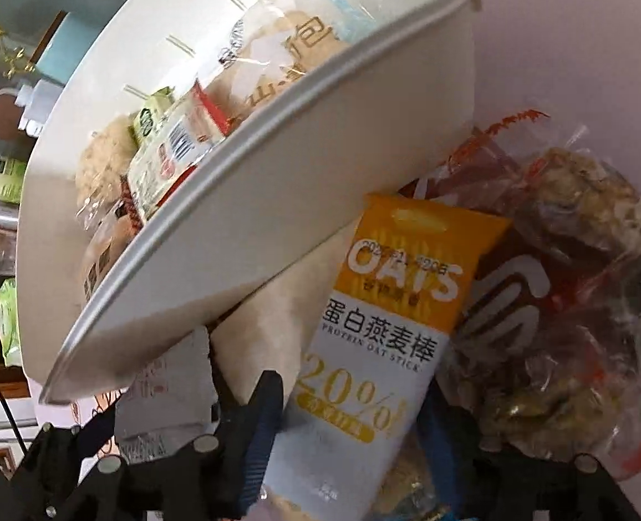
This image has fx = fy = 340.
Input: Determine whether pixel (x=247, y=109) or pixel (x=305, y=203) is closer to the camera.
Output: pixel (x=305, y=203)
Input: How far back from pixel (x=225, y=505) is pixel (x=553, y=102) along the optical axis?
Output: 2.1 in
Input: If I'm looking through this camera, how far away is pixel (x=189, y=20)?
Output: 8.3 in
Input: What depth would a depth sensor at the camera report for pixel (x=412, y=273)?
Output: 3.9 in
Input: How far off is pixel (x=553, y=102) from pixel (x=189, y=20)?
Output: 10.3 in
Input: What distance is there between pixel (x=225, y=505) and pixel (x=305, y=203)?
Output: 3.6 in
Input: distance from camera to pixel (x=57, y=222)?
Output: 9.5 in
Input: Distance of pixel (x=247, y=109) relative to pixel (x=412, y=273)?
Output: 4.3 in
